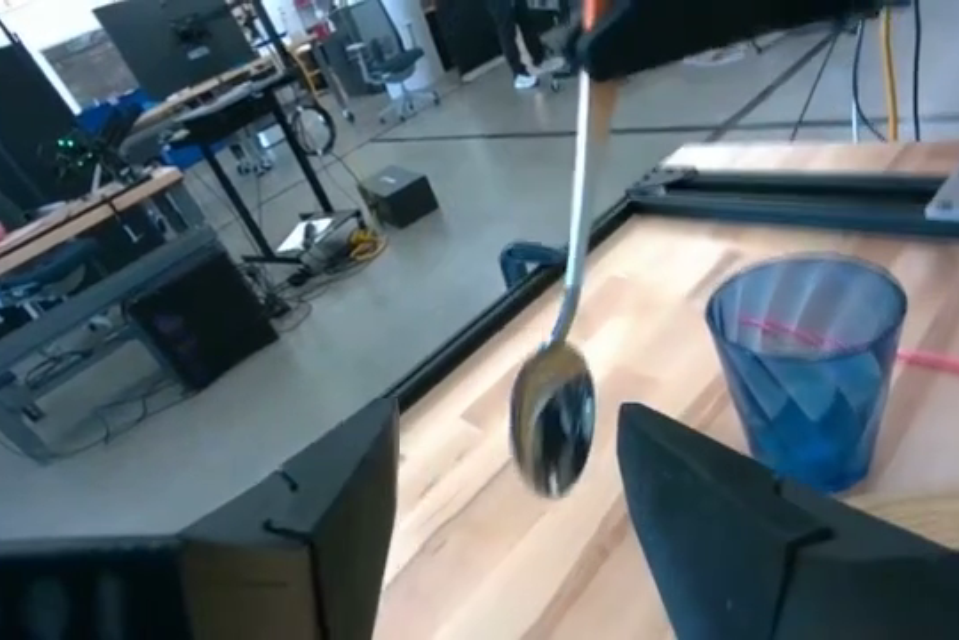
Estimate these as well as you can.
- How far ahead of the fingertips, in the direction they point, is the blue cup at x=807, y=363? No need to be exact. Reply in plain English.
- The fingertips would draw even with the blue cup at x=807, y=363 after a forward move of 15 centimetres.
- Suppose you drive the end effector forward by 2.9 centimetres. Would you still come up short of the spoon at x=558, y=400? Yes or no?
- Yes.
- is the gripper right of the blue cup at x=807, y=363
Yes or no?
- No.
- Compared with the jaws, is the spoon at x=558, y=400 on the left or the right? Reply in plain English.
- To reach the spoon at x=558, y=400, the hand has to go right.
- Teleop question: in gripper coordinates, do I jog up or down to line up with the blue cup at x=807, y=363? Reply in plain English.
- To aim directly at the blue cup at x=807, y=363, the end effector must shift, in its own frame, down.
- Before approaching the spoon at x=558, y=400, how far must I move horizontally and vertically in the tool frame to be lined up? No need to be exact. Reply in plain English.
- The sideways and vertical offset from the gripper's axis to the spoon at x=558, y=400 is 2 centimetres to the right and 2 centimetres down.
